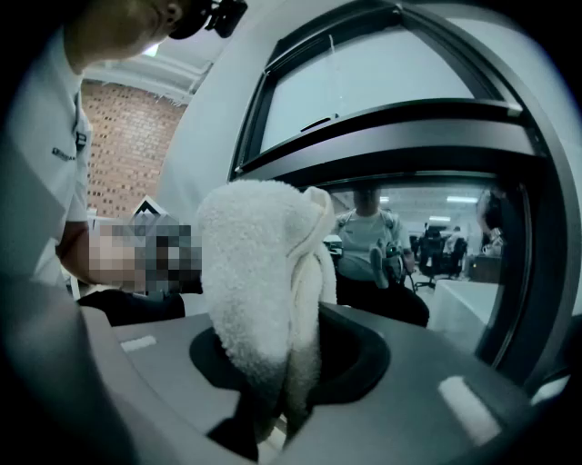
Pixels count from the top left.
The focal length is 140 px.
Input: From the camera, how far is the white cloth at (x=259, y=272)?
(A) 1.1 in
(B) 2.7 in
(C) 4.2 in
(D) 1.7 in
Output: (B)
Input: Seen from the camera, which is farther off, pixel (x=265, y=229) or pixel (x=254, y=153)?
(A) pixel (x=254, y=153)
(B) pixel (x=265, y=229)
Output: (A)
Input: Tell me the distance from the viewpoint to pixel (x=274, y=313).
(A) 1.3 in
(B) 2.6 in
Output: (B)
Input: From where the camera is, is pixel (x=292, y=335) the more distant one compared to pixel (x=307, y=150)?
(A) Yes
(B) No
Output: (B)
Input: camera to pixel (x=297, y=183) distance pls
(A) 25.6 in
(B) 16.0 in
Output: (B)
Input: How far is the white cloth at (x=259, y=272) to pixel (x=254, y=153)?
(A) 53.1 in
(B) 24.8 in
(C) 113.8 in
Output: (B)
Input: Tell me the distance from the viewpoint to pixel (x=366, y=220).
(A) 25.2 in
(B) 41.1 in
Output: (A)
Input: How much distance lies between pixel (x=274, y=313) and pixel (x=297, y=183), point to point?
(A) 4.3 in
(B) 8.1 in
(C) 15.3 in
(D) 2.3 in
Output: (C)
